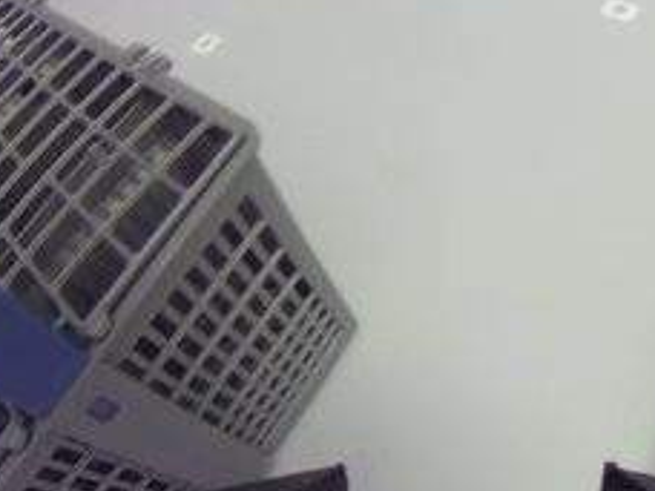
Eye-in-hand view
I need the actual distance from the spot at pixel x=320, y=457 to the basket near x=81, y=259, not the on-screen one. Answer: ~12.5 centimetres.
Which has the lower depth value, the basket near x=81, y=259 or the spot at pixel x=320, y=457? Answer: The basket near x=81, y=259.
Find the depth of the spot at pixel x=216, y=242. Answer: ~15.7 centimetres.
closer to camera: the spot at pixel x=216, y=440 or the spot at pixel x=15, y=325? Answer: The spot at pixel x=15, y=325.
